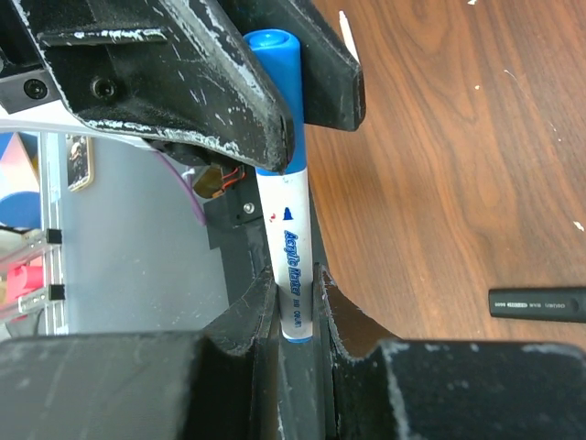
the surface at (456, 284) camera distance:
33.0 cm
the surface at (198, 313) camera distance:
48.9 cm
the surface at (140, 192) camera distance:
58.0 cm
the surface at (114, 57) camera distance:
8.5 cm
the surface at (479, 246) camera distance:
32.3 cm
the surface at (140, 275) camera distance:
55.8 cm
